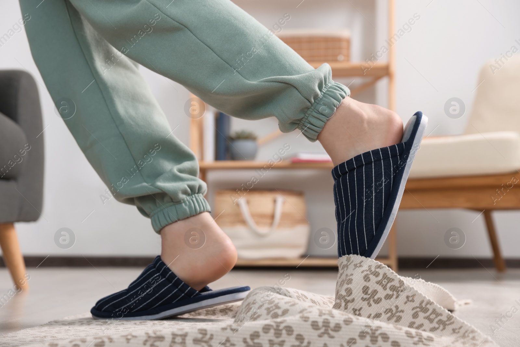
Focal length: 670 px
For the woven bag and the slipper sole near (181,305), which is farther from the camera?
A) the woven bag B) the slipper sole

A

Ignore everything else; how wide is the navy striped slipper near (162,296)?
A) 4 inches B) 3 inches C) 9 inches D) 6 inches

A

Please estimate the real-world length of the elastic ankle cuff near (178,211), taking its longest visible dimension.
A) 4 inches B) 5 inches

A

